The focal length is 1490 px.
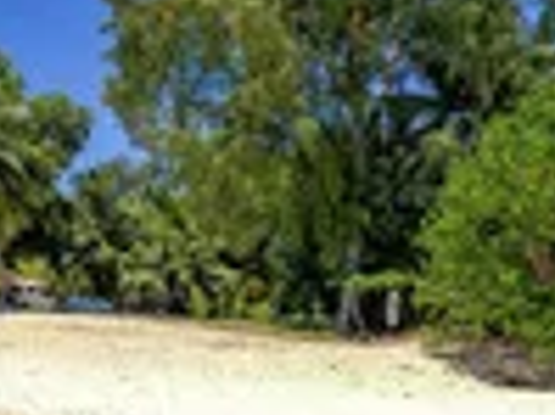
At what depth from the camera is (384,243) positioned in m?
32.8

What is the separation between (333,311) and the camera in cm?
3630

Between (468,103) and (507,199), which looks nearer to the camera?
(507,199)

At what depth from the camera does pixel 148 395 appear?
18.7m

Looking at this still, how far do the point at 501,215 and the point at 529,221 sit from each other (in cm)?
67

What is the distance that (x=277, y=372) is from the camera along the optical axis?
72.2 feet

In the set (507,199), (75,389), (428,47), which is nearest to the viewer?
(75,389)

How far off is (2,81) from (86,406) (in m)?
31.3

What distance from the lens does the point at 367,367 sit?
2319 cm

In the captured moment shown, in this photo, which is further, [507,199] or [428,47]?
[428,47]

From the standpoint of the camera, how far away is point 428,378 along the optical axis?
880 inches

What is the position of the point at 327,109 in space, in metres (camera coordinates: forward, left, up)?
(31.64, -1.15, 2.06)

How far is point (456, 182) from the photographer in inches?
1051

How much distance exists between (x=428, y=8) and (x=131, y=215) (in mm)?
16217

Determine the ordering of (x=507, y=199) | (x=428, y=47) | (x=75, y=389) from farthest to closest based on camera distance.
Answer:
1. (x=428, y=47)
2. (x=507, y=199)
3. (x=75, y=389)

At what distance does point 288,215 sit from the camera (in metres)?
32.5

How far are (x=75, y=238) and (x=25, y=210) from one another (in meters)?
2.37

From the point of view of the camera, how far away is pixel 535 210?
84.0ft

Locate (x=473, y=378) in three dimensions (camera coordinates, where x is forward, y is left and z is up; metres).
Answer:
(23.13, -3.11, -2.68)

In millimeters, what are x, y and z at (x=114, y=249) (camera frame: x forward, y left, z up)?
(47024, 4756, -1313)

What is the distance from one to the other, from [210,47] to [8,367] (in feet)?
35.4

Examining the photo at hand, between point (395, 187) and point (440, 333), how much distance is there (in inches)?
179
